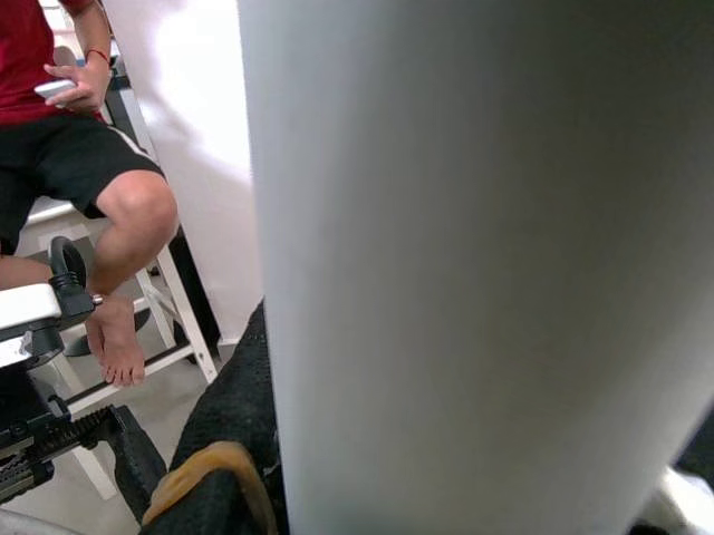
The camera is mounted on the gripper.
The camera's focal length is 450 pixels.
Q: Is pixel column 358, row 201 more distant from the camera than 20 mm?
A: yep
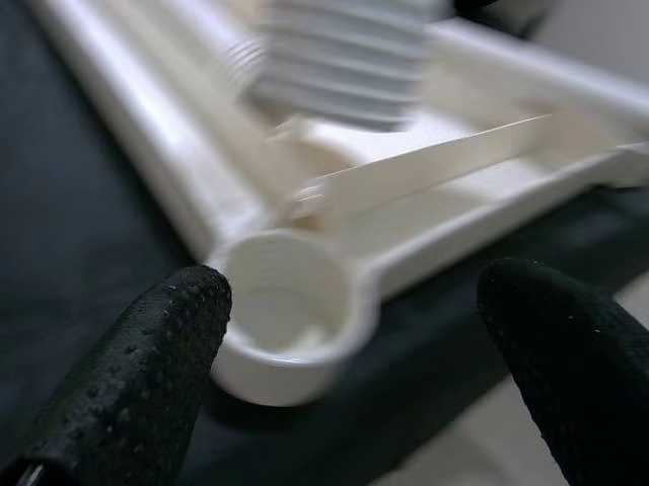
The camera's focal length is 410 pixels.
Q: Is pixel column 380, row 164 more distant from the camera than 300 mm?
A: nope
